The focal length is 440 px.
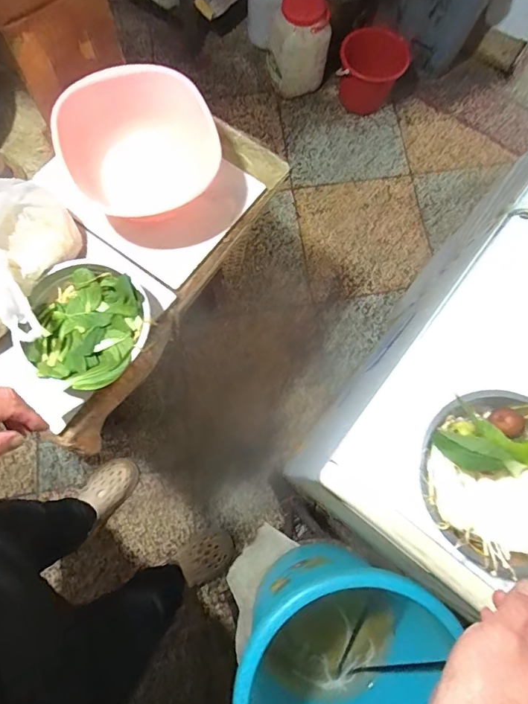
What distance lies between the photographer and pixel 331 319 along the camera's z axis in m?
1.434

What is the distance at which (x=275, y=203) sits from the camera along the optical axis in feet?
4.896

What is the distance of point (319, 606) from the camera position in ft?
2.930

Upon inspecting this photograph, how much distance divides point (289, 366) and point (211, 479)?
1.399 ft

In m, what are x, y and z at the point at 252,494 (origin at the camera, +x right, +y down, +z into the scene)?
(-0.034, 0.422, 1.295)

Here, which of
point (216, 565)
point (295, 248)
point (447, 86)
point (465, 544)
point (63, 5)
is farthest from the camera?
point (447, 86)

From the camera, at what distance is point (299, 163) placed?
1534 millimetres

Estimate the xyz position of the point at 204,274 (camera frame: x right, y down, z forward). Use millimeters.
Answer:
(-98, -126, 711)

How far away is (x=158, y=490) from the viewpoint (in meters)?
1.282

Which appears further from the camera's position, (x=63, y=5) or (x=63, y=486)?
(x=63, y=486)

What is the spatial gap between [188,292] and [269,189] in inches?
9.64

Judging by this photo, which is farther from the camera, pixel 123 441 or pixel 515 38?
pixel 515 38

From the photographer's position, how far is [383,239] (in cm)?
148.0

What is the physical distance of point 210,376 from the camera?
1392 millimetres

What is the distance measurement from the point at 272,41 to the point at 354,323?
0.933 meters

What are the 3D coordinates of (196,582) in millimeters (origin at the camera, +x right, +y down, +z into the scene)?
(-183, 626, 1186)

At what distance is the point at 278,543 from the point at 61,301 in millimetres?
626

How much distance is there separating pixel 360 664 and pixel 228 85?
1781 mm

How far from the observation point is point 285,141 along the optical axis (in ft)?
5.118

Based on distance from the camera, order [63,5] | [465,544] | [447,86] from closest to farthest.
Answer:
[465,544] → [63,5] → [447,86]

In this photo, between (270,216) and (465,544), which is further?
(270,216)

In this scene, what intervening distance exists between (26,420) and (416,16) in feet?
5.726

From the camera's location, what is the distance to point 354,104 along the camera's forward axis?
1554 mm
